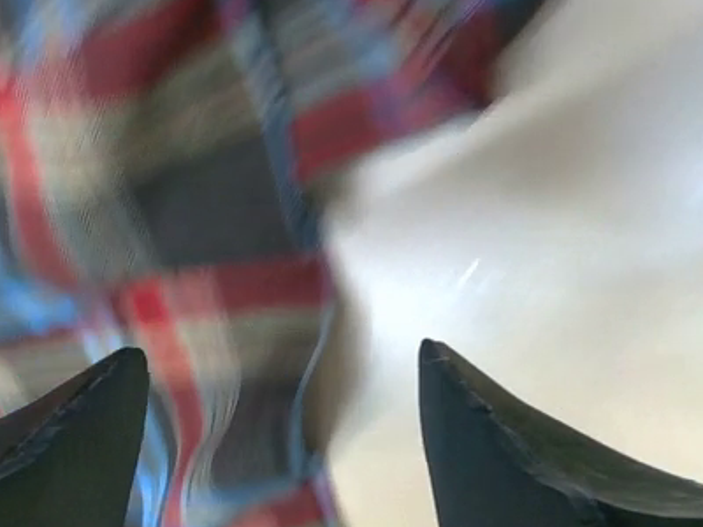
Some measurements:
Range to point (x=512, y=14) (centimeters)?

About 17.1 cm.

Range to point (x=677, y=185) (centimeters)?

About 17.6 cm.

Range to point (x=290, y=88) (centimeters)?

About 19.0 cm.

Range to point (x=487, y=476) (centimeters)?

About 9.6 cm.

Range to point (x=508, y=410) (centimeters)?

About 10.4 cm.

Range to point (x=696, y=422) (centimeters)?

About 19.8 cm.

